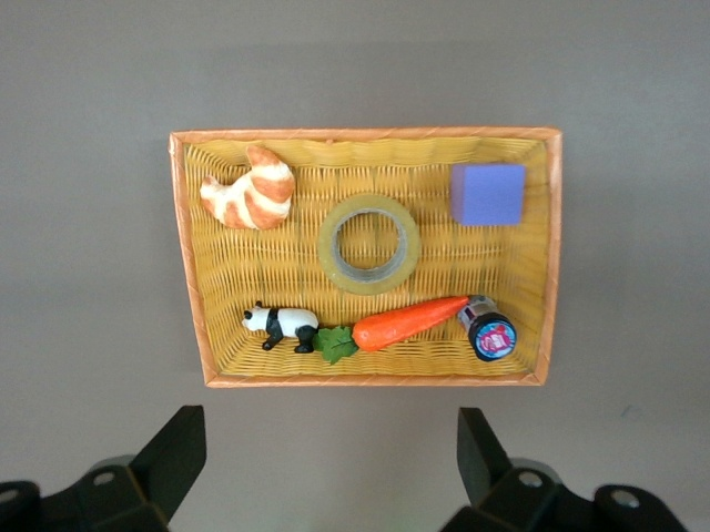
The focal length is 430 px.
1. Which side of the carrot near column 378, row 331, left or right as the camera sees it, would you poke so that it slides farther from the purple block near column 486, row 191?
Right
2. On which side of the purple block near column 486, row 191, right or left as the camera sees it, should a brace go so it doesn't tip when the gripper pulls it sideways?
Left
3. Tearing strips off a print of this image starting at its top, which of the purple block near column 486, row 191 or the carrot near column 378, row 331 is torn away first?
The purple block
